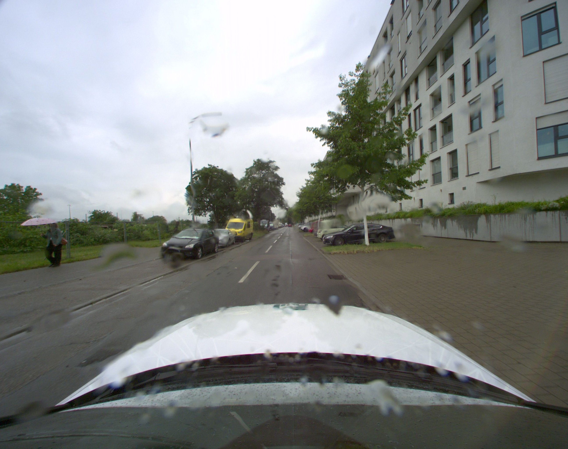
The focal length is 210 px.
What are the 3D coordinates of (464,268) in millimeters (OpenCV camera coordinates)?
(5185, 1305, 6244)

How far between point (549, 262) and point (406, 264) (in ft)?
12.0

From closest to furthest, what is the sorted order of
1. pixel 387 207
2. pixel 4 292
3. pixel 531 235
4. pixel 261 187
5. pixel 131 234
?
pixel 4 292, pixel 531 235, pixel 131 234, pixel 387 207, pixel 261 187

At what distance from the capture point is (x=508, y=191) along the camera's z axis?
545 inches

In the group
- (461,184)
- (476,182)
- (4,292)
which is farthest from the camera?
(461,184)

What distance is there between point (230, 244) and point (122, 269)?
8881mm

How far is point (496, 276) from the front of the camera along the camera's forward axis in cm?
527

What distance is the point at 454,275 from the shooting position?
18.4 ft

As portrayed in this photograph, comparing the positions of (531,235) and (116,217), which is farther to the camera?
(116,217)

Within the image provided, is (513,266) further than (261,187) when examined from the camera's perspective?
No

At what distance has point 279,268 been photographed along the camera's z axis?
7.61 metres

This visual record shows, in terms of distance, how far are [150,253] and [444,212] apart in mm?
18889

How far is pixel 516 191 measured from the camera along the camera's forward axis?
44.6ft

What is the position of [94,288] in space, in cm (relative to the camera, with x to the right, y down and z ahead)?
(-533, 177, 585)

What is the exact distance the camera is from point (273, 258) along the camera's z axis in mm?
9845

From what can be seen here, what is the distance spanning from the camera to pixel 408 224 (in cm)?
1819

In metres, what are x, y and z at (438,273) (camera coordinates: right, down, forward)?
(4.11, 1.37, 5.82)

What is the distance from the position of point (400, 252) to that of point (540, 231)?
250 inches

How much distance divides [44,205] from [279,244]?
69751mm

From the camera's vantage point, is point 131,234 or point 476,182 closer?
point 476,182

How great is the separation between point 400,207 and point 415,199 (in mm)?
3244

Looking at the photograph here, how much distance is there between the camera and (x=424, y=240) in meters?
13.4

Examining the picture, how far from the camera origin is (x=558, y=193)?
40.9ft
